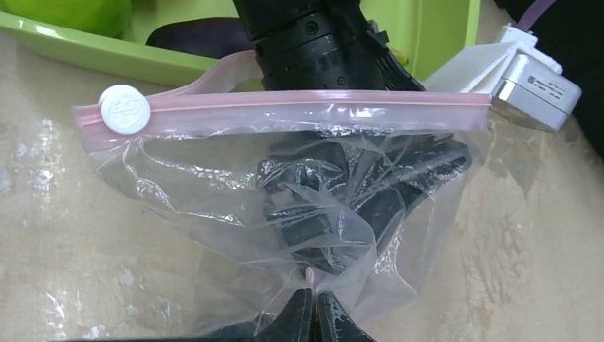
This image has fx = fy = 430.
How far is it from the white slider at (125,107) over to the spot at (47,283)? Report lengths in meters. 0.192 m
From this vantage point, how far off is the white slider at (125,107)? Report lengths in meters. 0.149 m
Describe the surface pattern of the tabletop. It is a pale beige with a faintly mottled look and some shiny glare spots.
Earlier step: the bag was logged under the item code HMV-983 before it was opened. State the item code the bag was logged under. HMV-983
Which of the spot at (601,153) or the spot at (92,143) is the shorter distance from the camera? the spot at (92,143)
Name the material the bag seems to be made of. Clear, flexible plastic
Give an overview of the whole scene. A clear zip bag with a pink seal and a round white slider is spread over a pale tabletop, with a black robotic gripper or hand reaching into it. Behind it is a bright green tray holding a green item and a dark purple one, and a small white device sits at the upper right. Dark gripper tips are visible at the bottom edge.
